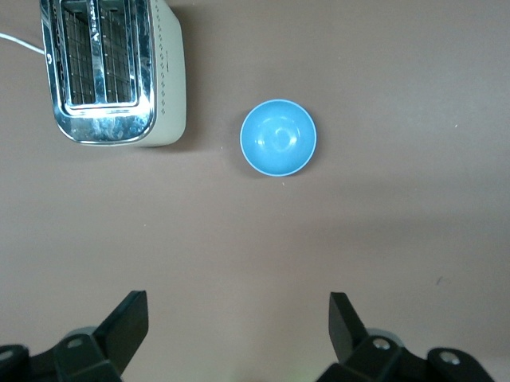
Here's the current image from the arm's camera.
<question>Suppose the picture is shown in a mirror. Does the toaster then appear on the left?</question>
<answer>No</answer>
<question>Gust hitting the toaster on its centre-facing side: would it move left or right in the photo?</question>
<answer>Left</answer>
